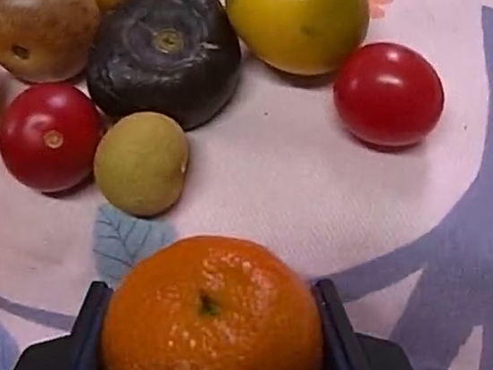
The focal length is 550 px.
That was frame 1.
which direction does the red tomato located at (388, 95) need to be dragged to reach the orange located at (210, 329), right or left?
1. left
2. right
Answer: 1
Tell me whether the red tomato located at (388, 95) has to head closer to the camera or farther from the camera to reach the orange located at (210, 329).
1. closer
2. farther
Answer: 1
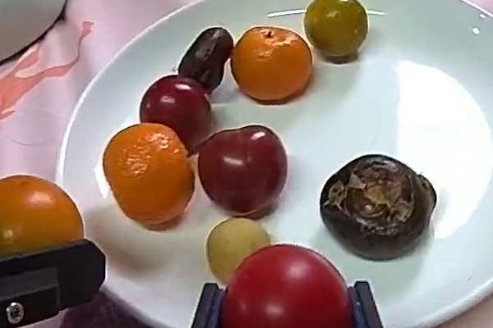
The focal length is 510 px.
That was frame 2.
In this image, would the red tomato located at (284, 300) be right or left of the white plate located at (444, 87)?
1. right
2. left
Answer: 2
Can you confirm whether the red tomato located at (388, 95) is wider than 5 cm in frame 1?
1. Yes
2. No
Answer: 2
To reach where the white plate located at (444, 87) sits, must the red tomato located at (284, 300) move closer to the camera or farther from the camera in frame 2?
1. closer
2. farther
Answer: 2
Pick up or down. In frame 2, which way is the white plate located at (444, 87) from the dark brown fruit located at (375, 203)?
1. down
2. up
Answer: 2
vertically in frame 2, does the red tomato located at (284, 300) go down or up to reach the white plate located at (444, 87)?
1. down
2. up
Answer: 2
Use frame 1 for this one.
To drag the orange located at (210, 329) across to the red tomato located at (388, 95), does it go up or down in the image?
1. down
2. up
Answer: 2
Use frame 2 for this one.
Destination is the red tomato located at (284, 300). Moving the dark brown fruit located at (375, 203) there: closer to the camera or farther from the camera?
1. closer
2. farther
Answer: 1
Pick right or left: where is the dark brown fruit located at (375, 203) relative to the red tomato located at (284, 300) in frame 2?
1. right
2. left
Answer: 1
